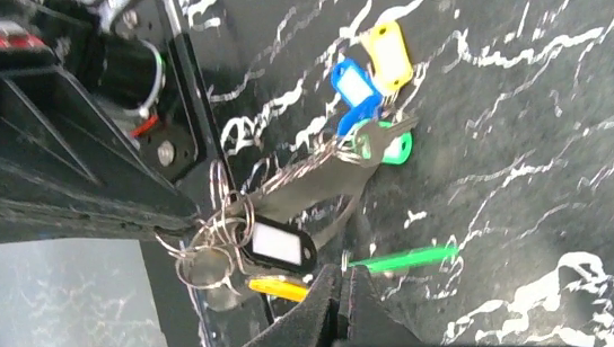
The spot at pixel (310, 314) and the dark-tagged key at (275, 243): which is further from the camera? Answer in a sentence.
Between the dark-tagged key at (275, 243) and the spot at pixel (310, 314), the one that lies farther from the camera is the dark-tagged key at (275, 243).
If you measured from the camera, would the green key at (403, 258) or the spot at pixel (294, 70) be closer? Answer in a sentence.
Looking at the green key at (403, 258) and the spot at pixel (294, 70), the camera sits closer to the green key at (403, 258).
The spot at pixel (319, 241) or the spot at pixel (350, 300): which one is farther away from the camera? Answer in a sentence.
Comparing the spot at pixel (319, 241) with the spot at pixel (350, 300), the object at greater depth is the spot at pixel (319, 241).
